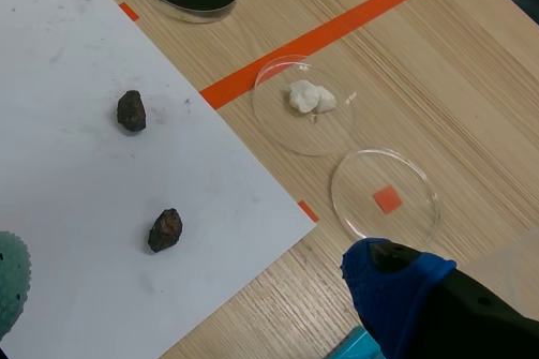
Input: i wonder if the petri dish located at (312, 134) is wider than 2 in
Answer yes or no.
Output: yes
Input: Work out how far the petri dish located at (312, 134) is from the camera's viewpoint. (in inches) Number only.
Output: 13.0
